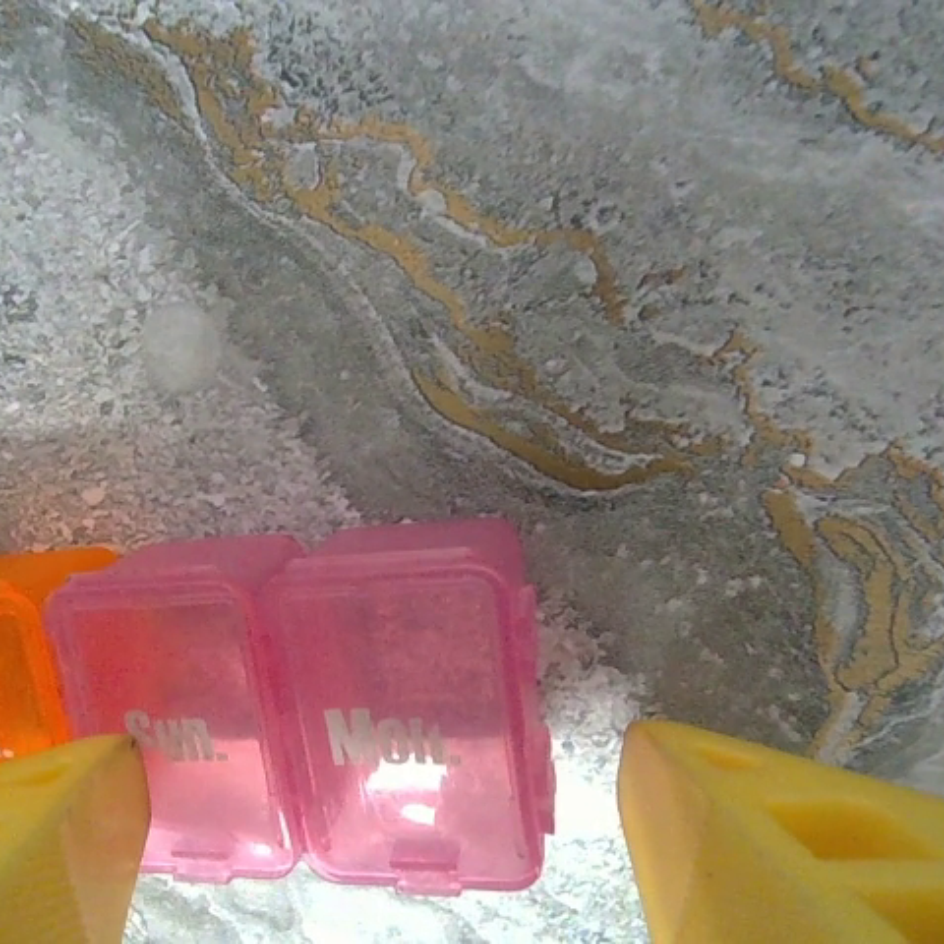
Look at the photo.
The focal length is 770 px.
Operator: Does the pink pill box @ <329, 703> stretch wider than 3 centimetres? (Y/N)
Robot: Y
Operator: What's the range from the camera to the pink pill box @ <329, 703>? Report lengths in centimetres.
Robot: 8.6 centimetres
